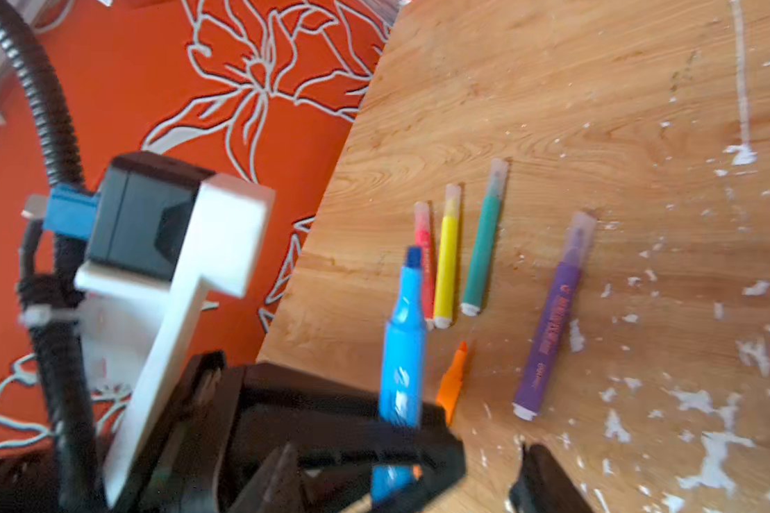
Reading the picture as a north-up map, is the blue pen at pixel x=403, y=342 further south than the pink pen at pixel x=421, y=206?
Yes
Would shoving the purple pen at pixel x=528, y=400 rightward bring it closer to the middle of the picture?
No
Imagine walking toward the camera from a point far beyond both objects along its line of sight. Which would you reach first, the pink pen at pixel x=421, y=206 or the blue pen at pixel x=403, y=342?
The pink pen
Would the blue pen at pixel x=403, y=342 have to move rightward in the image to sit directly above or below the purple pen at pixel x=528, y=400?
Yes
If you ran a tape measure from the lens to each object, which of the pink pen at pixel x=421, y=206 or the purple pen at pixel x=528, y=400 would give the larger reading?
The pink pen
If a background remover erased everything farther away than the nearer of the purple pen at pixel x=528, y=400 and the blue pen at pixel x=403, y=342, would the purple pen at pixel x=528, y=400 survive?
No
